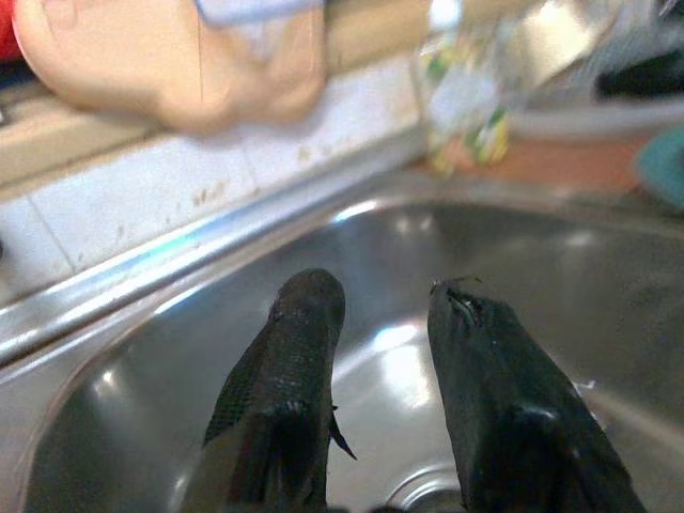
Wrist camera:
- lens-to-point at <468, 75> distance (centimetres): 38.3
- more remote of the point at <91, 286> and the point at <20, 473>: point at <91, 286>
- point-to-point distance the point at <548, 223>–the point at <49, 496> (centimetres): 34.2
